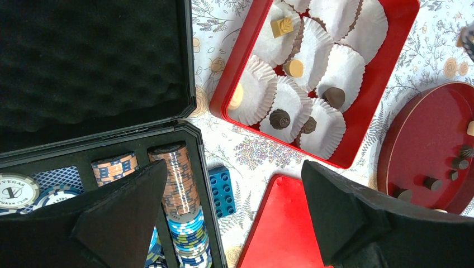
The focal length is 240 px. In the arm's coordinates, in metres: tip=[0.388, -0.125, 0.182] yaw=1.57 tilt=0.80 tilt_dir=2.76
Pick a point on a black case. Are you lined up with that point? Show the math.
Black case: pixel (96, 54)
Going straight down, the gripper lands at: (196, 138)
Gap right in the picture ~ -0.084 m
Gap up in the picture ~ 0.077 m
Picture right, in the arm's axes = (cos(yaw), sin(yaw)) = (cos(1.57), sin(1.57)) = (0.001, 1.000)
Picture up, in the arm's axes = (-sin(yaw), cos(yaw)) = (-1.000, 0.001)
Move = gap right * picture right + gap up * picture up = -0.084 * (0.001, 1.000) + 0.077 * (-1.000, 0.001) = (-0.077, -0.084) m
Target = tip + move = (0.388, -0.125) + (-0.077, -0.084) = (0.311, -0.209) m
Distance to move = sqrt((-0.077)**2 + (-0.084)**2) = 0.114 m
Lined up (within 0.02 m)? 0.114 >= 0.02, so no
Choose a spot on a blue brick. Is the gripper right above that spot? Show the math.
Blue brick: pixel (219, 175)
Going straight down, the gripper lands at: (196, 138)
Gap right in the picture ~ 0.035 m
Gap up in the picture ~ -0.055 m
Picture right, in the arm's axes = (cos(yaw), sin(yaw)) = (cos(1.57), sin(1.57)) = (0.001, 1.000)
Picture up, in the arm's axes = (-sin(yaw), cos(yaw)) = (-1.000, 0.001)
Move = gap right * picture right + gap up * picture up = 0.035 * (0.001, 1.000) + (-0.055) * (-1.000, 0.001) = (0.055, 0.035) m
Target = tip + move = (0.388, -0.125) + (0.055, 0.035) = (0.443, -0.090) m
Distance to move = sqrt(0.055**2 + 0.035**2) = 0.065 m
Lined up (within 0.02 m)? 0.065 >= 0.02, so no
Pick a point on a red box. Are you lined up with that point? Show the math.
Red box: pixel (359, 111)
Going straight down, the gripper lands at: (196, 138)
Gap right in the picture ~ 0.238 m
Gap up in the picture ~ 0.026 m
Picture right, in the arm's axes = (cos(yaw), sin(yaw)) = (cos(1.57), sin(1.57)) = (0.001, 1.000)
Picture up, in the arm's axes = (-sin(yaw), cos(yaw)) = (-1.000, 0.001)
Move = gap right * picture right + gap up * picture up = 0.238 * (0.001, 1.000) + 0.026 * (-1.000, 0.001) = (-0.026, 0.238) m
Target = tip + move = (0.388, -0.125) + (-0.026, 0.238) = (0.362, 0.113) m
Distance to move = sqrt((-0.026)**2 + 0.238**2) = 0.239 m
Lined up (within 0.02 m)? 0.239 >= 0.02, so no
